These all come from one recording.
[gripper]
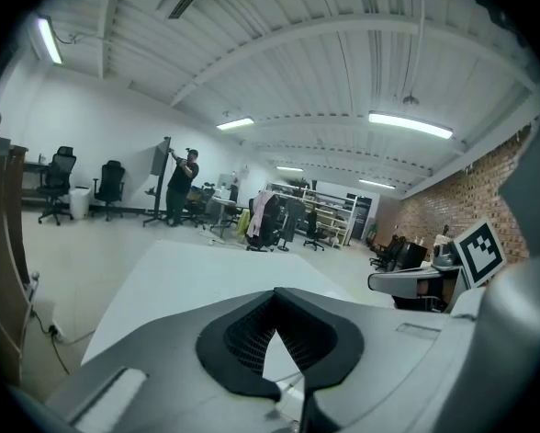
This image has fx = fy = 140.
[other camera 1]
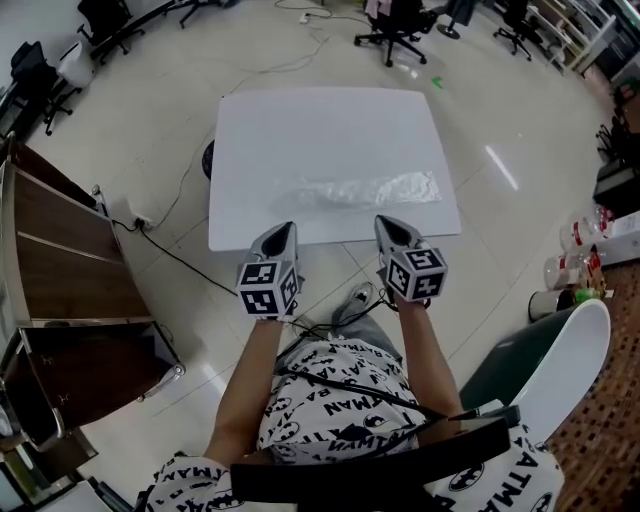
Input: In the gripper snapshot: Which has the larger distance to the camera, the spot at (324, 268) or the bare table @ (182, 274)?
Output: spot at (324, 268)
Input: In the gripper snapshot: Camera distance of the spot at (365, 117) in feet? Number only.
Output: 5.8
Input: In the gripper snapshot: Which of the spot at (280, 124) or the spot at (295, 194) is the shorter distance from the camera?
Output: spot at (280, 124)
